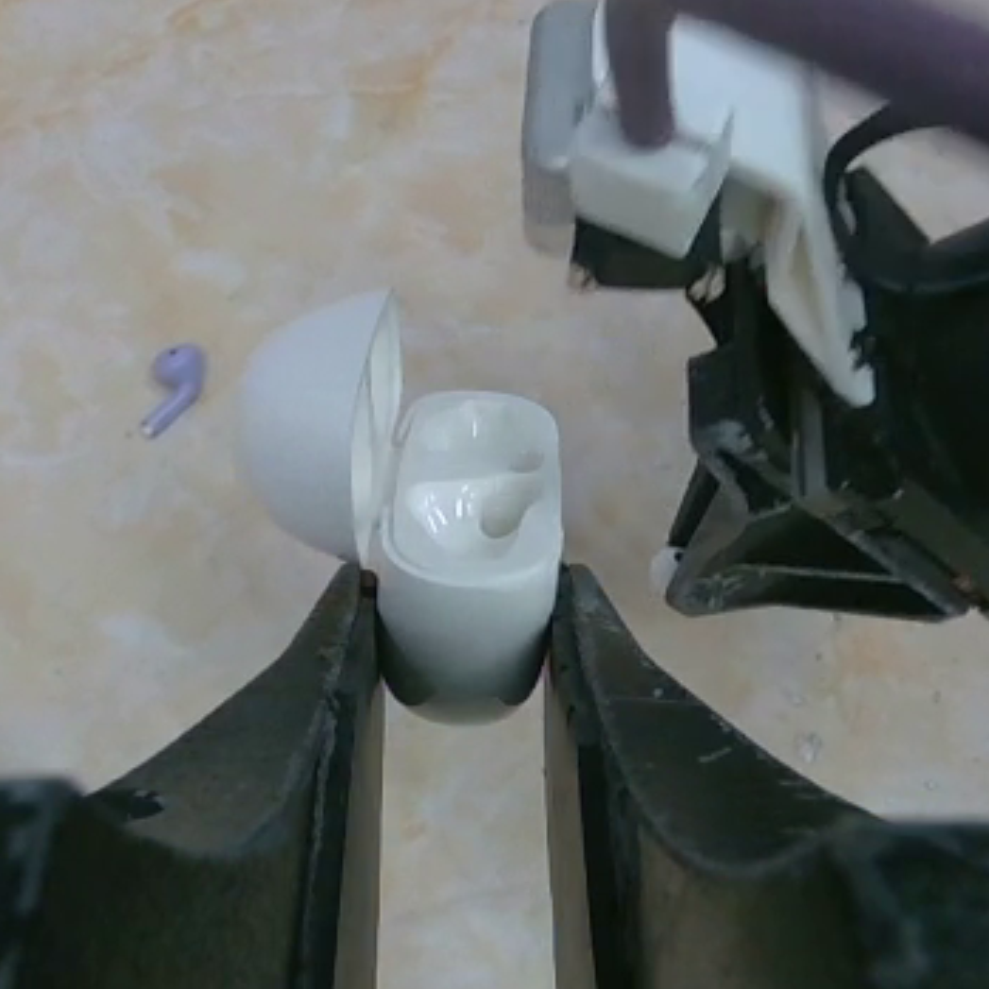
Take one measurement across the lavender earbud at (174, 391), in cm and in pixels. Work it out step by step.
Physical size ≈ 2.9 cm
Edge pixels: (168, 426), (183, 342)
Apparent size = √((183 - 168)² + (426 - 342)²) = 85 px
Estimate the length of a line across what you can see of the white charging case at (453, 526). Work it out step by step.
Physical size ≈ 4.7 cm
Edge pixels: (306, 316), (543, 655)
Apparent size = √((543 - 306)² + (655 - 316)²) = 414 px
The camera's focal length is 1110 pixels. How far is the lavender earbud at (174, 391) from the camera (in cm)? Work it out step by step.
Distance from the camera = focal length · physical size / apparent size = 1110 · 2.9 / 85 = 37.9 cm
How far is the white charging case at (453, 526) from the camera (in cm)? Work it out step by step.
Distance from the camera = focal length · physical size / apparent size = 1110 · 4.7 / 414 = 12.6 cm
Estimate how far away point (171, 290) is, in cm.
38.4
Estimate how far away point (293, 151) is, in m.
0.422
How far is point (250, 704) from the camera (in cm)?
9.8
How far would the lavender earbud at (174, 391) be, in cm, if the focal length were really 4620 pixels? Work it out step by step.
Distance from the camera = focal length · physical size / apparent size = 4620 · 2.9 / 85 = 157.6 cm
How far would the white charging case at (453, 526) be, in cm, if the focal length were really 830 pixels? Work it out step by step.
Distance from the camera = focal length · physical size / apparent size = 830 · 4.7 / 414 = 9.4 cm
